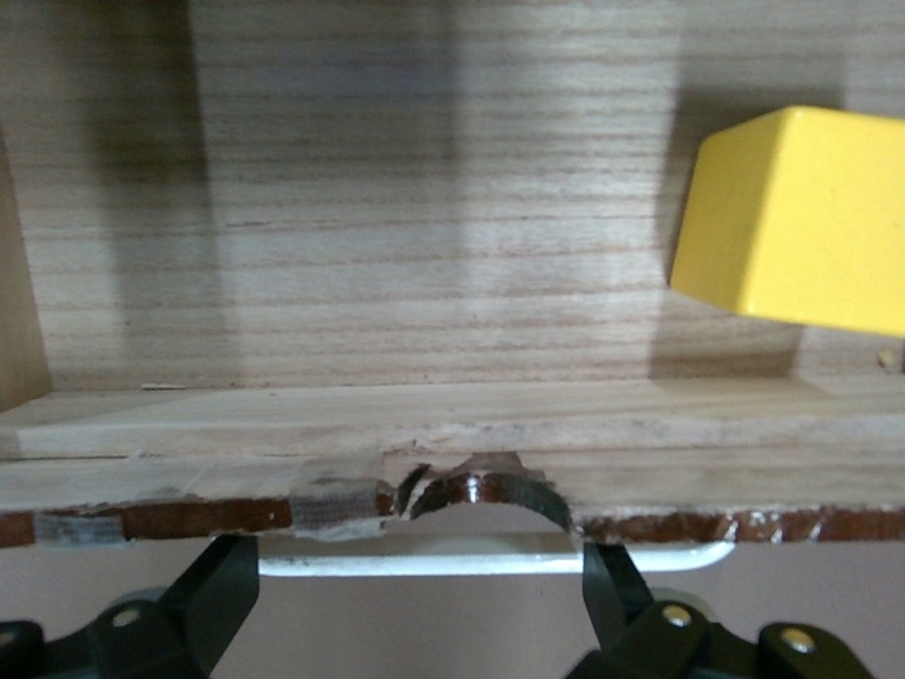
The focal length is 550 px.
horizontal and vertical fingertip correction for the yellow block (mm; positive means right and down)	92, -92
